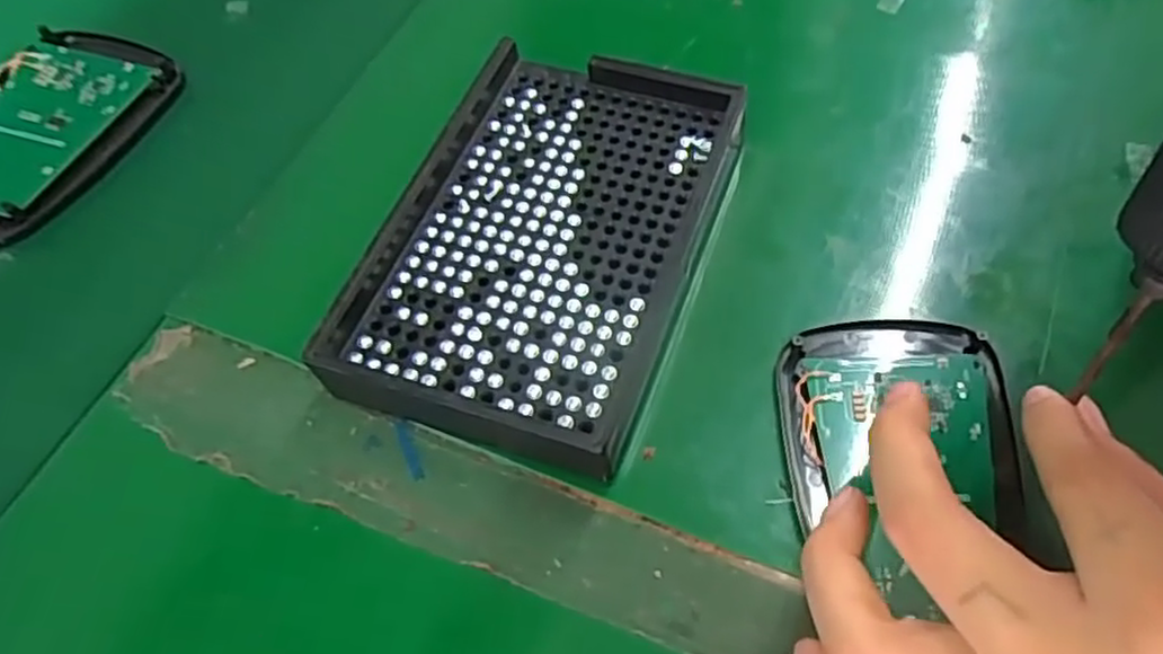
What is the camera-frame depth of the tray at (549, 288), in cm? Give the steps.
Edge pixels: (604, 58), (457, 438)
True span parallel to the image plane ≈ 13.0 cm
Span in pixels = √((604 - 457)² + (438 - 58)²) = 407 px
Focal length ≈ 790 px
Distance = focal length · true span / span in pixels = 790 · 13.0 / 407 = 25.2 cm
